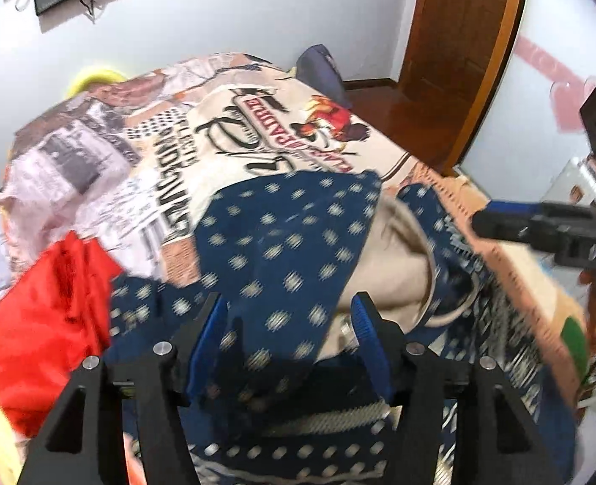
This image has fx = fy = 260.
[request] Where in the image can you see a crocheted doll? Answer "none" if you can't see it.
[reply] none
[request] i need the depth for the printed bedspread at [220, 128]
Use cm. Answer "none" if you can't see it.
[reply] 39.1cm
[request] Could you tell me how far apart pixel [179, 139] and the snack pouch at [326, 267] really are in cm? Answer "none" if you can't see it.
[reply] none
